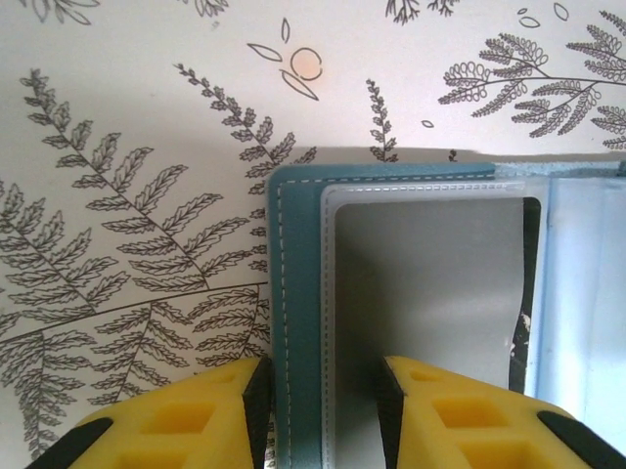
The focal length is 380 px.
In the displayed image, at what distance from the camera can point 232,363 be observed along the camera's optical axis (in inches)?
3.34

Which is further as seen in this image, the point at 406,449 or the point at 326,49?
the point at 326,49

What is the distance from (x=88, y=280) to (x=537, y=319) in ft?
0.37

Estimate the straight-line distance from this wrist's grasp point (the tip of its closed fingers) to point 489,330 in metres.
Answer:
0.04

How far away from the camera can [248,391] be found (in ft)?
0.24

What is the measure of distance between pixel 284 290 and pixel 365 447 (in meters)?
0.05

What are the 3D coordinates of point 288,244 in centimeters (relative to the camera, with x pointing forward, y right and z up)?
(8.6, -0.6, -0.2)

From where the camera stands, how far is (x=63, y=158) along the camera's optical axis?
7.9 centimetres

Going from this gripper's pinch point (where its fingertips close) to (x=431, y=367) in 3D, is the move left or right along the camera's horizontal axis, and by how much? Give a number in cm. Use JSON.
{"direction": "right", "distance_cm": 2.3}

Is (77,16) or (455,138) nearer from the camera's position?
(77,16)

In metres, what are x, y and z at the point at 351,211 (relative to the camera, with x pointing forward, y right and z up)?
(0.087, 0.008, 0.005)

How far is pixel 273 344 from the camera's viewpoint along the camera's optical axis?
0.09 m

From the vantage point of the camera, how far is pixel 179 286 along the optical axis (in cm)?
8.7

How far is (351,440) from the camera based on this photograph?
0.10m

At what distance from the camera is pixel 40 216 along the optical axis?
0.08 metres

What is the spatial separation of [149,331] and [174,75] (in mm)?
57

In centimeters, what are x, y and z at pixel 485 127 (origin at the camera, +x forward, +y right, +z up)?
(10.0, 4.5, 2.9)

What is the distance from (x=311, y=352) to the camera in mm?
90

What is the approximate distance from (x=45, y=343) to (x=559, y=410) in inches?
4.03

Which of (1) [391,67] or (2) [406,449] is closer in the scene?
(2) [406,449]

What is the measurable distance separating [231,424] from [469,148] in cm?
8.5

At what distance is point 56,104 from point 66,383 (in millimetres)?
61

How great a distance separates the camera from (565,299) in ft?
0.33

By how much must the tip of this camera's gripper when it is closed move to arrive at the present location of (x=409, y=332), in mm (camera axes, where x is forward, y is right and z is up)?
(1, 21, 10)
